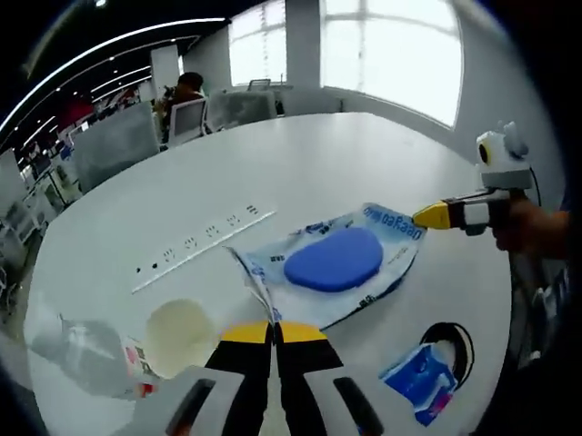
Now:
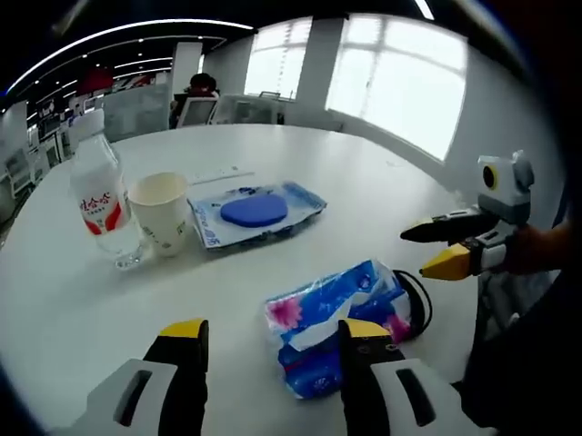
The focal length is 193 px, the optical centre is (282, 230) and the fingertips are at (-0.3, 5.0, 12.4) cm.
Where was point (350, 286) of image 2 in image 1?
[411, 375]
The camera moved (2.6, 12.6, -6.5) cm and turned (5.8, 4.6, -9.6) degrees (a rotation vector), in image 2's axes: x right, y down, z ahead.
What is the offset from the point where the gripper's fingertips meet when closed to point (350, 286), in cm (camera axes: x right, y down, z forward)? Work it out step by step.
In image 1: (411, 375)
Lens distortion: too large to triangulate
Depth ≈ 16.8 cm
Right of the camera ≈ 6.3 cm
Down from the camera ≈ 5.2 cm
From the fingertips = (right, down, depth) − fingertips = (6.3, 5.2, 16.8) − (-0.3, 5.0, 12.4) = (6.6, 0.2, 4.4) cm
Is that point where the fingertips would close? no
